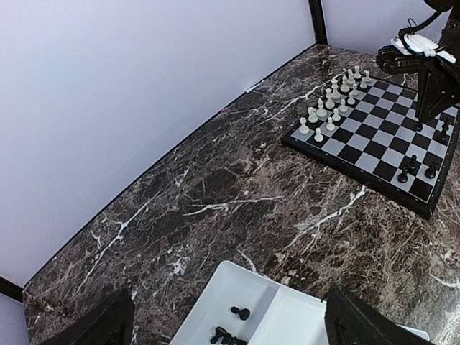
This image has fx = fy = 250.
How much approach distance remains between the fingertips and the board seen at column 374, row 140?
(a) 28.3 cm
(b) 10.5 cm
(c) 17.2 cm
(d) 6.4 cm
a
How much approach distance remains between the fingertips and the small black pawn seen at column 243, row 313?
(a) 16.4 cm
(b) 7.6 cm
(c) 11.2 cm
c
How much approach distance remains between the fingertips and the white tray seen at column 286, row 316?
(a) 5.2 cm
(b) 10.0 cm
b
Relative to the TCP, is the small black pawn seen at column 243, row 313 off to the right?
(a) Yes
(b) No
a
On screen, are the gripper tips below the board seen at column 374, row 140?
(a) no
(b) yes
b
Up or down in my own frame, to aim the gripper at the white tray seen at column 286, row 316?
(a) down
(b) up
a
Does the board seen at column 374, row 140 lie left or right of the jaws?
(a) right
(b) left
a
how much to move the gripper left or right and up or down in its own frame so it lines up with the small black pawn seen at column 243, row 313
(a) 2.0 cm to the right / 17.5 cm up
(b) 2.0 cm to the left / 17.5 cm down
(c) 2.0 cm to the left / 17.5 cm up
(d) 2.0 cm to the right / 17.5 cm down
d
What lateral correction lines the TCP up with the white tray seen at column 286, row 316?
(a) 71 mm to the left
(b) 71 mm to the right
b
